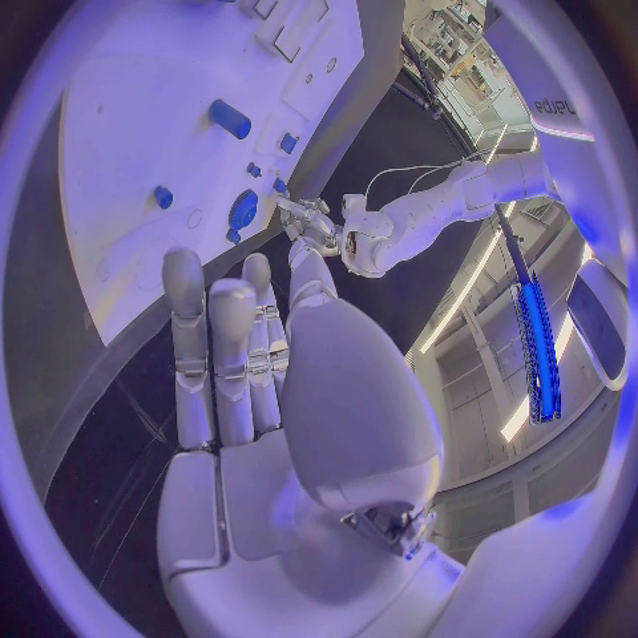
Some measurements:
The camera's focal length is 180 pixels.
Depth of point x=237, y=237 from the viewer (millimetres)? A rough figure will do. Leave out the unit.
=> 280
For this photo, is point x=174, y=157 or point x=363, y=303 closer to the camera?
=> point x=174, y=157
Out of point x=453, y=348 and point x=196, y=140, which one is the farther away?
=> point x=453, y=348
What is the direct line distance between point x=363, y=303 and point x=453, y=348 (millimetres)? A rough figure will do. Leave out the unit.
=> 2090
With point x=273, y=164 as zero, what's the depth of point x=452, y=258 (millimetres)? A rough figure will do. Leave out the unit.
=> 770
need distance point x=196, y=140 to point x=452, y=258
I need it in millimetres. A rough figure will do. Leave out the unit.
=> 1454
